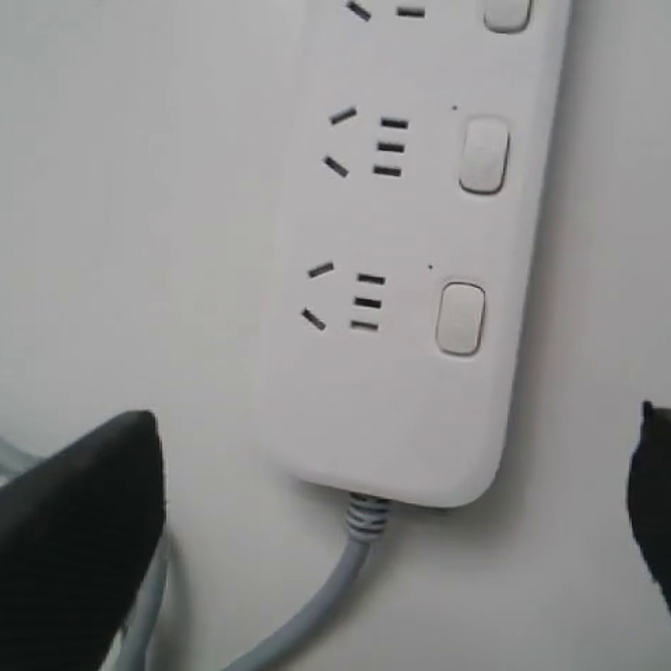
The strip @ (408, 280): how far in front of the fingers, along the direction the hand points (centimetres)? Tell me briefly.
The strip @ (408, 280) lies ahead of the gripper tips, along the gripper axis, by 6.9 cm.
